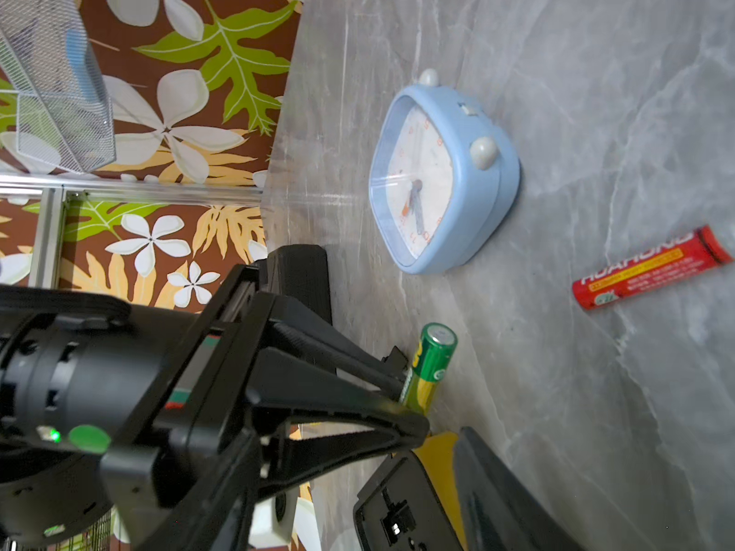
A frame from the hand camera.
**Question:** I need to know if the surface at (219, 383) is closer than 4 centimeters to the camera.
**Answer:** no

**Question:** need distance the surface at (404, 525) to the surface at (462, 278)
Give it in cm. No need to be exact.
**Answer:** ~17 centimeters

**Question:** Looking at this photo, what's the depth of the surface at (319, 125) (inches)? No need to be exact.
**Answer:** The depth is 16 inches.

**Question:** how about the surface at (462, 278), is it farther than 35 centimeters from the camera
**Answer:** no

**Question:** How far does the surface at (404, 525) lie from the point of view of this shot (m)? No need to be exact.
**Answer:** It's about 0.23 meters away.

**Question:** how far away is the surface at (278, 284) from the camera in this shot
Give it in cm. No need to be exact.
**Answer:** Around 38 centimeters.

